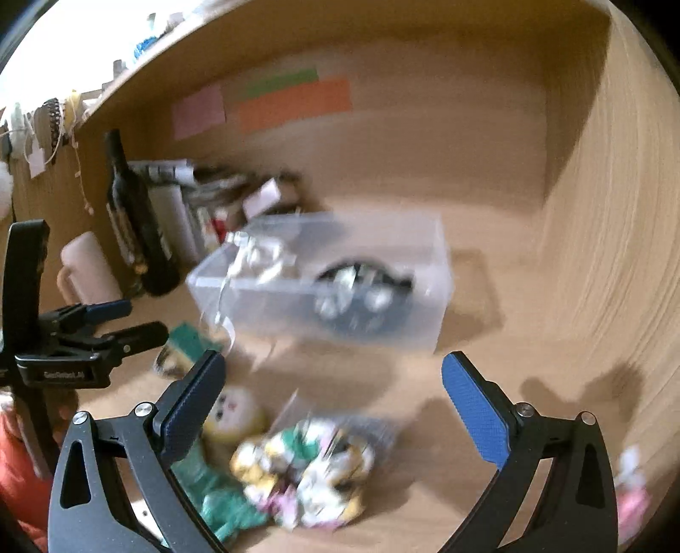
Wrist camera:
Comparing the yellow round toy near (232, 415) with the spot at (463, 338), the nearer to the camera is the yellow round toy near (232, 415).
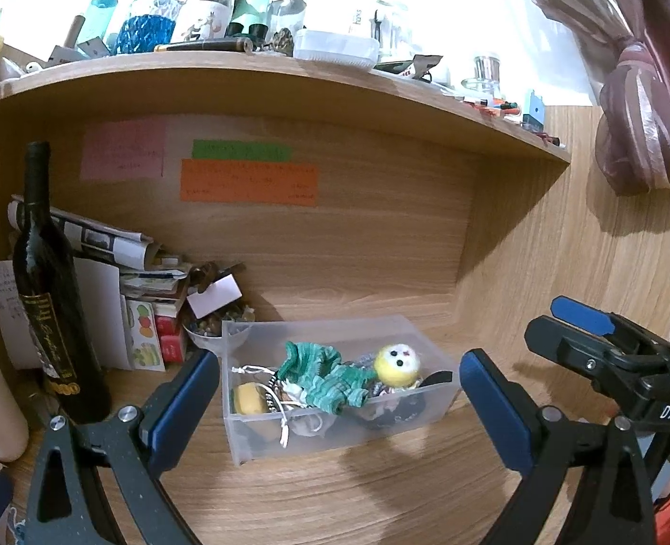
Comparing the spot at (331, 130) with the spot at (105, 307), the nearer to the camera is the spot at (105, 307).
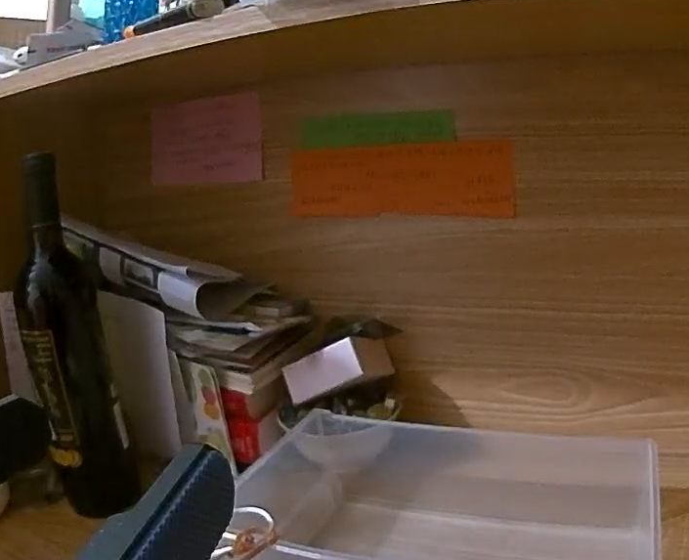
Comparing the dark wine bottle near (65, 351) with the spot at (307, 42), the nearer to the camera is the spot at (307, 42).
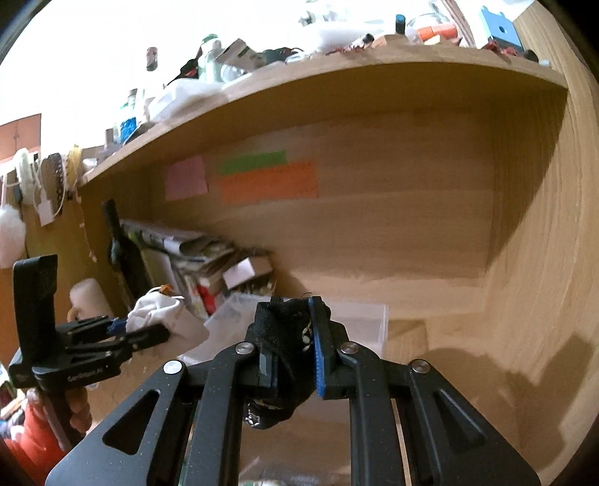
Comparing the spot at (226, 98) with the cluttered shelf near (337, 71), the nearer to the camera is the cluttered shelf near (337, 71).
